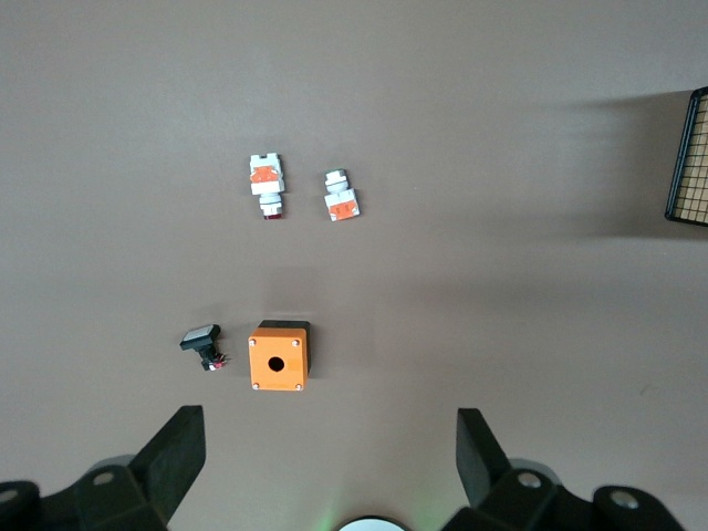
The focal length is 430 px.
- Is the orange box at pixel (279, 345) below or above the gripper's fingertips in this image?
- Above.
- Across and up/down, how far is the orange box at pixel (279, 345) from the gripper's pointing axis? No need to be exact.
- Left: 93 millimetres / down: 72 millimetres.
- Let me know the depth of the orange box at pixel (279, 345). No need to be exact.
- About 564 millimetres.
